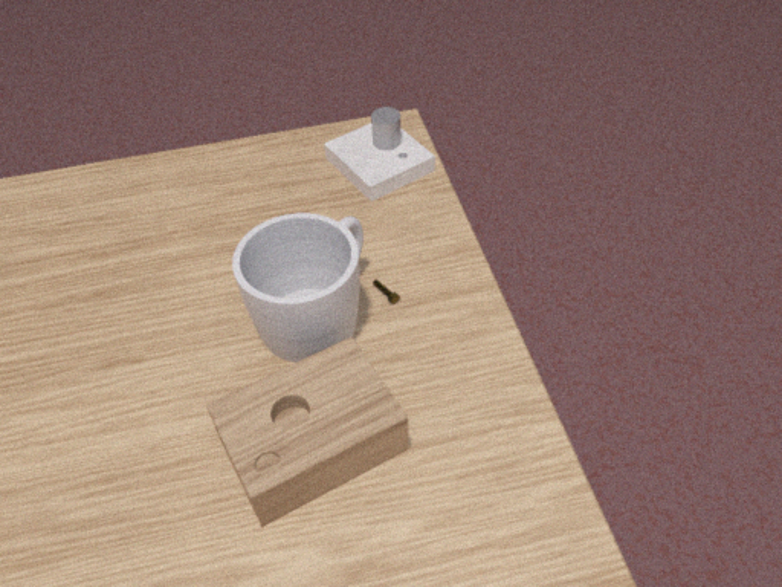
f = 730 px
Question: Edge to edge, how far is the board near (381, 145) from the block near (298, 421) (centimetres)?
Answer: 19.5

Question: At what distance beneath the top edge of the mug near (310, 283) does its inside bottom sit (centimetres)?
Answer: 7.5

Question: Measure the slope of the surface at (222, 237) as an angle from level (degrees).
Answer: 0

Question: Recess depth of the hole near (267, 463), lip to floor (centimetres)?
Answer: 0.4

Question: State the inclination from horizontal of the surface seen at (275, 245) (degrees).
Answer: 87

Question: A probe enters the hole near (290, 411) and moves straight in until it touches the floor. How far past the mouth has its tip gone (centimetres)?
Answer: 1.5

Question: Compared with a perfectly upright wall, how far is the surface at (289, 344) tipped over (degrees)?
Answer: 7

